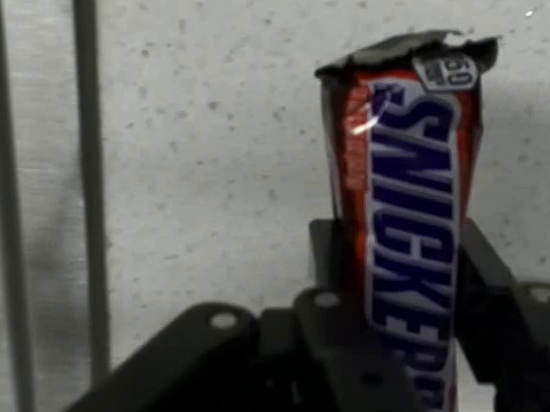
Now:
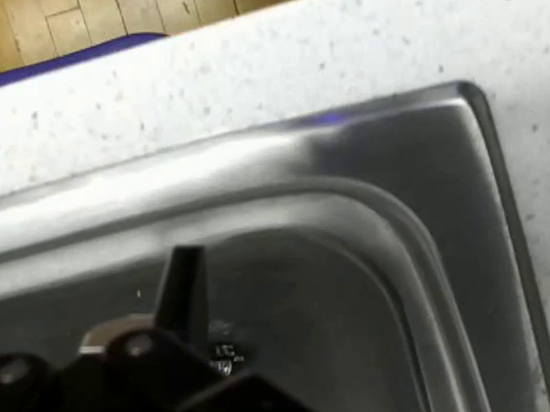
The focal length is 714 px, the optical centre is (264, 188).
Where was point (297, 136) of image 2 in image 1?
out of view
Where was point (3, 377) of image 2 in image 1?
on the gripper
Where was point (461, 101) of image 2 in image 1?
out of view
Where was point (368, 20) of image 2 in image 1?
out of view
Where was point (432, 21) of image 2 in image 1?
out of view
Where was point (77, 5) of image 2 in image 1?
out of view
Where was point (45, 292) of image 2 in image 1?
out of view
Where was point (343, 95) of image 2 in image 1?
out of view
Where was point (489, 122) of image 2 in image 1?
out of view
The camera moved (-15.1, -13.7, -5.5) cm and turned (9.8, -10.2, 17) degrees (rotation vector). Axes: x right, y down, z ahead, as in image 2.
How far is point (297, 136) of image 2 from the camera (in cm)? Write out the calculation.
In image 1: out of view, so can't triangulate
Depth by eye ≈ 26.0 cm
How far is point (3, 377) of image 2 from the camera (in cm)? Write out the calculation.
In image 1: it moves with the camera, so can't triangulate
Depth by eye ≈ 10.5 cm
